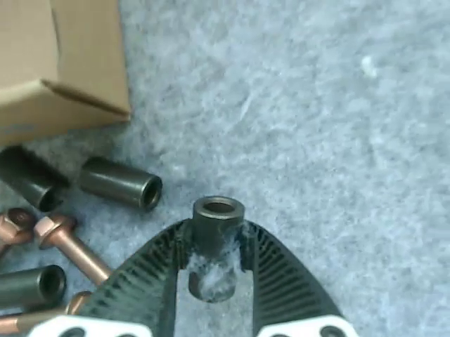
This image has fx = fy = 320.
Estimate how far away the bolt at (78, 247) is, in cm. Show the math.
Actual size ≈ 4.0 cm
Edges: (38, 221), (109, 267)
Apparent size = √((109 − 38)² + (267 − 221)²) = 85 px
Depth = focal length × actual size ÷ apparent size = 320 × 4.0 ÷ 85 = 15.1 cm
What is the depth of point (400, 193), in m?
0.130
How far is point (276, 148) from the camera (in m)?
0.141
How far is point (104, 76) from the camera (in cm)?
13.5
